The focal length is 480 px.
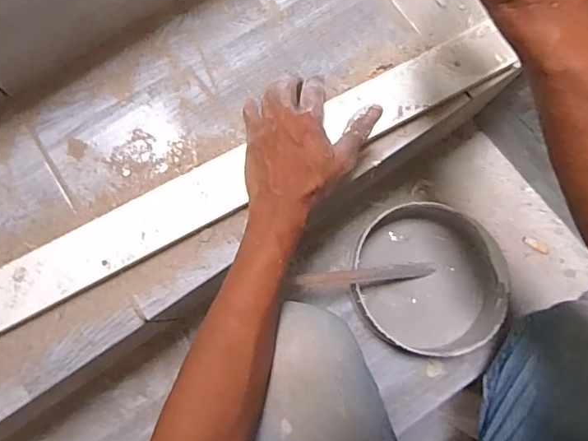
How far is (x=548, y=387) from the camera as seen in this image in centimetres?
53.5

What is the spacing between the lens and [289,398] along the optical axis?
1.395 ft

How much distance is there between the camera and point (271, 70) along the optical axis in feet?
1.66

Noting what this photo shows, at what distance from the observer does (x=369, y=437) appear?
0.44 metres

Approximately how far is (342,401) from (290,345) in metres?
0.06

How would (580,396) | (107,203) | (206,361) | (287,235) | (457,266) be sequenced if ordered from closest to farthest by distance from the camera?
1. (206,361)
2. (287,235)
3. (107,203)
4. (580,396)
5. (457,266)

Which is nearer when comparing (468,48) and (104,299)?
(104,299)

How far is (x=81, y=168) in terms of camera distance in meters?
0.47

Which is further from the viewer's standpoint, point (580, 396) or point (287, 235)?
point (580, 396)

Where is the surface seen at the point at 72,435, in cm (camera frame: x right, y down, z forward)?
(-28.1, 27.0, 60.9)

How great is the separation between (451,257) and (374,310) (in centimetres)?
12.3

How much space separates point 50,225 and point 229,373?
0.24m

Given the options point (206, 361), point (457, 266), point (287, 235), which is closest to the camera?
point (206, 361)

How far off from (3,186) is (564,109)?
48.6cm

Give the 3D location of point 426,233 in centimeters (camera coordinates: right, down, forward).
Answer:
(17.1, 1.4, 66.7)

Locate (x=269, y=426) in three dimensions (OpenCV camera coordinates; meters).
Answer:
(-0.023, 0.173, 0.428)

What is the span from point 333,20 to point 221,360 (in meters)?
0.37

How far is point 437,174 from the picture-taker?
70.1cm

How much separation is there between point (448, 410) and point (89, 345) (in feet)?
1.94

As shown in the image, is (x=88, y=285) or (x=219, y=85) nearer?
(x=88, y=285)

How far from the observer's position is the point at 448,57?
1.660 feet

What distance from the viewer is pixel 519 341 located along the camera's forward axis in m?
0.58

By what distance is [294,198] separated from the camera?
432mm
